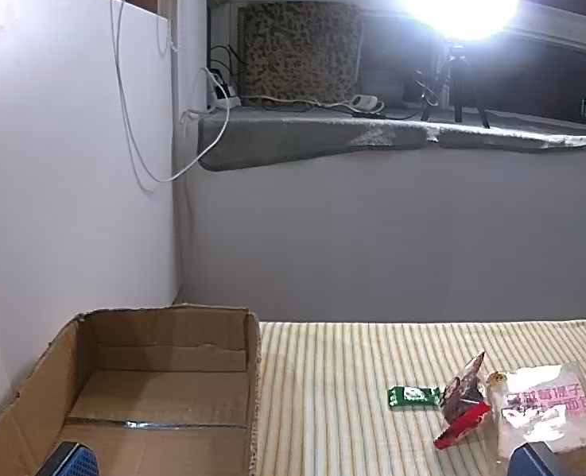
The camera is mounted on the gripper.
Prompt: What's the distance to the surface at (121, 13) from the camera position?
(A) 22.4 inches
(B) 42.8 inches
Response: (A)

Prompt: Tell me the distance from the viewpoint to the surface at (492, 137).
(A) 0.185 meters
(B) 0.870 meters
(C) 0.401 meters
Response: (B)

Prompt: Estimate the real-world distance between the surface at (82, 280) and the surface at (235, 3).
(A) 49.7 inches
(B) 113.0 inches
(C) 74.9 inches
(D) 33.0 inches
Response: (A)

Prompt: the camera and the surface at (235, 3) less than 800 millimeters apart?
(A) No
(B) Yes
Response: (A)

